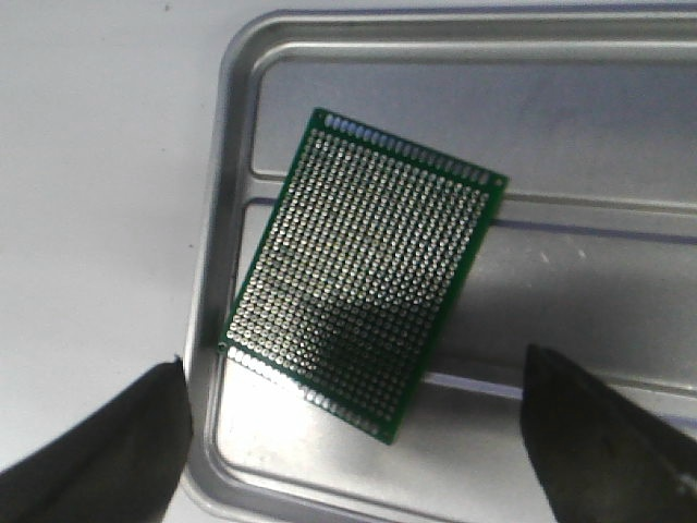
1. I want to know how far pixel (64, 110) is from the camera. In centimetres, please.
Approximately 19.4 centimetres.
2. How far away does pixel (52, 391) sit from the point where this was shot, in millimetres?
188 millimetres, roughly.
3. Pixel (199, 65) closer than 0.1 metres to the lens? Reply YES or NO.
NO
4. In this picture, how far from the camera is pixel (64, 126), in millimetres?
Approximately 194 millimetres.
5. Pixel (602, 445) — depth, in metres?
The depth is 0.084 metres.
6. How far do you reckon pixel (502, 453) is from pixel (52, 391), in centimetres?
That's roughly 15.0 centimetres.
